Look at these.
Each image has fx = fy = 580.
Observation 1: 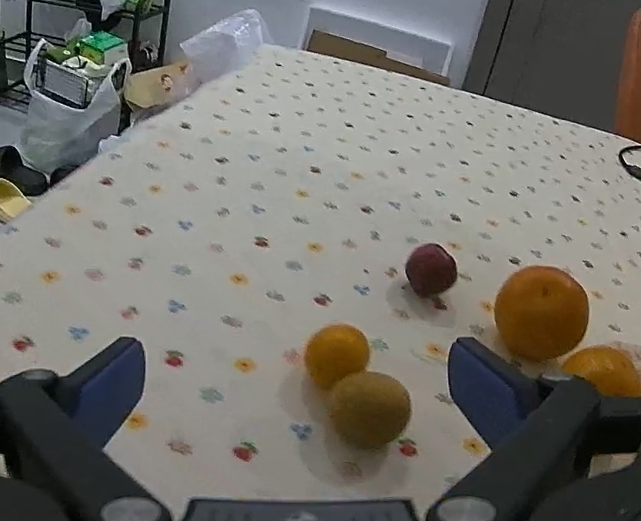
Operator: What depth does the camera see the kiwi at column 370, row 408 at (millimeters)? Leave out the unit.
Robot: 182
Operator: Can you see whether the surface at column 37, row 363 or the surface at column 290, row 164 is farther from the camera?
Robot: surface at column 290, row 164
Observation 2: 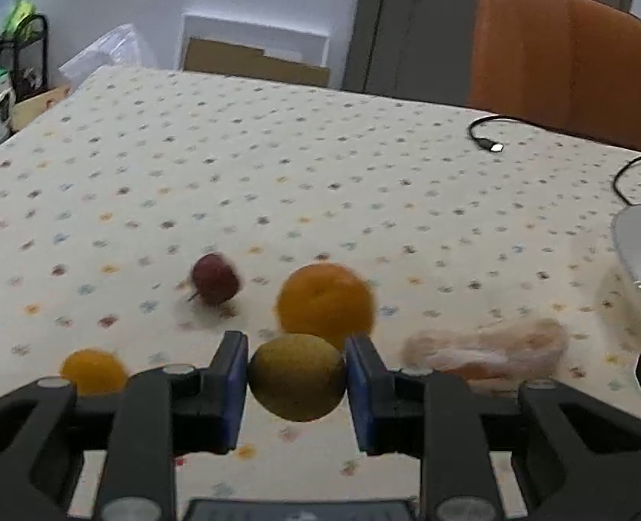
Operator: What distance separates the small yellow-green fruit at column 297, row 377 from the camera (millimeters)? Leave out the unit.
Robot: 134
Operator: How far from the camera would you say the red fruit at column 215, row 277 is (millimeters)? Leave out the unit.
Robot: 260
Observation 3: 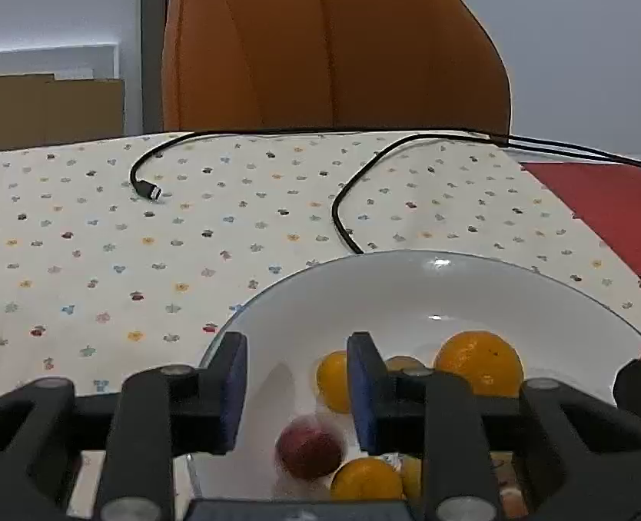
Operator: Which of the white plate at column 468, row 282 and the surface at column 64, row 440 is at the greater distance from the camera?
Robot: white plate at column 468, row 282
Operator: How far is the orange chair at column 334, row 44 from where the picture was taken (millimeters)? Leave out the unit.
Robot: 641
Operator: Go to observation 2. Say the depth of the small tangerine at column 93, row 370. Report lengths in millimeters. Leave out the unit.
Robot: 197
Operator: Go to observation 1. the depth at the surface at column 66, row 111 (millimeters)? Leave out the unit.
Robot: 1476
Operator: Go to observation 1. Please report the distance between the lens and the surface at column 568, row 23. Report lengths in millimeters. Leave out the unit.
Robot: 1502
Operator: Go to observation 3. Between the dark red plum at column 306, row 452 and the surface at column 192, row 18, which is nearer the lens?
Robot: dark red plum at column 306, row 452
